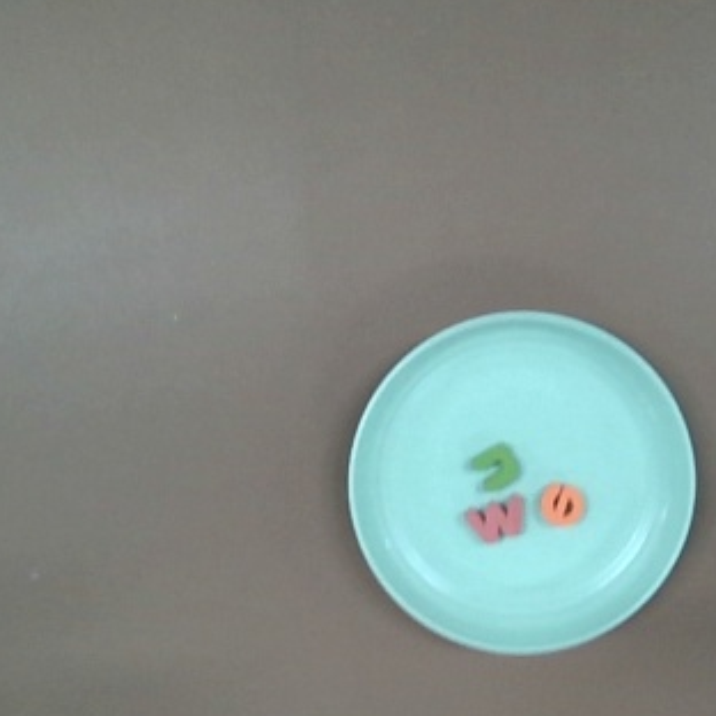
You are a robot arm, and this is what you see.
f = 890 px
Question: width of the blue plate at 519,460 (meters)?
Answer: Looks like 0.197 meters.

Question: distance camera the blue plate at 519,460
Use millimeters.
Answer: 524 millimeters from the camera.

